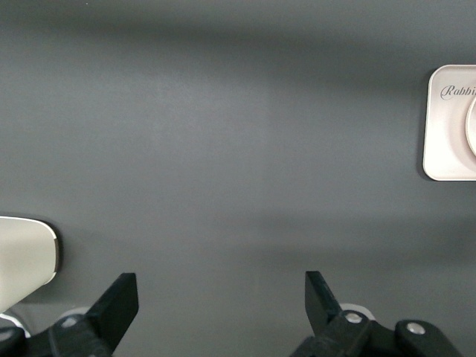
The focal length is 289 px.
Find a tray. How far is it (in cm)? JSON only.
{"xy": [446, 148], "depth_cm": 56.8}
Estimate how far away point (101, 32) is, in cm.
53.9
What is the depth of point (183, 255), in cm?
58.9
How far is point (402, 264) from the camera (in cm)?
59.5
